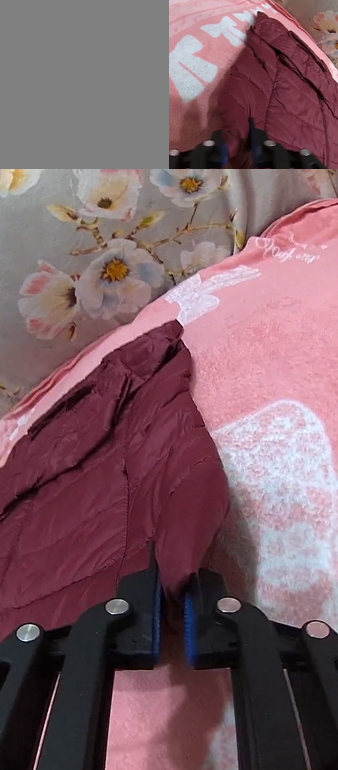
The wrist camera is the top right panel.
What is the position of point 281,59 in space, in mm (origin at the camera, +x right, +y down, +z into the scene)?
(66, -58, 268)

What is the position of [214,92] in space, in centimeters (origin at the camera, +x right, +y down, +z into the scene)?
(-5.3, 1.0, 15.0)

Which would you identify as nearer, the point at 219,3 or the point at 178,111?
the point at 178,111

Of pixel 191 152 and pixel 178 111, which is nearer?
pixel 191 152

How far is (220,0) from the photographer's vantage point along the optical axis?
34.0cm

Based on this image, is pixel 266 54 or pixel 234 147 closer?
pixel 234 147

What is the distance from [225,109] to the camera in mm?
120

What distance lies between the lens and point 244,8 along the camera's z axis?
379mm

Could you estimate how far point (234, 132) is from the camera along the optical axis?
98 millimetres

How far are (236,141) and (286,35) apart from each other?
0.34m

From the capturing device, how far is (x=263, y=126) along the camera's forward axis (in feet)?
0.46

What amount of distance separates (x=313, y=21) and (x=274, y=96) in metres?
0.61

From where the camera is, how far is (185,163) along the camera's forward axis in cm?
5.4

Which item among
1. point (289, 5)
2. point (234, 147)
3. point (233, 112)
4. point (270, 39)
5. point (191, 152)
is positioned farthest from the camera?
point (289, 5)

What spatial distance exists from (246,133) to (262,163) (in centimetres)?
4.3

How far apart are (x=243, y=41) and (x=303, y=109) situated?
0.19m

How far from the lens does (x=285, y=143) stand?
14.6 centimetres

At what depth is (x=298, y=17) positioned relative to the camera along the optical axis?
22.62 inches

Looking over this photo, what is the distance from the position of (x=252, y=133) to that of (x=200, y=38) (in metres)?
0.18

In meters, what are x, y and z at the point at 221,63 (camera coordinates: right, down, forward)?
(-0.052, -0.036, 0.186)

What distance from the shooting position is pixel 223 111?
4.63 inches

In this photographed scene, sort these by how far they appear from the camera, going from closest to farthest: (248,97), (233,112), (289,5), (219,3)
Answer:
(233,112), (248,97), (219,3), (289,5)

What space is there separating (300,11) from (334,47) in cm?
33.1
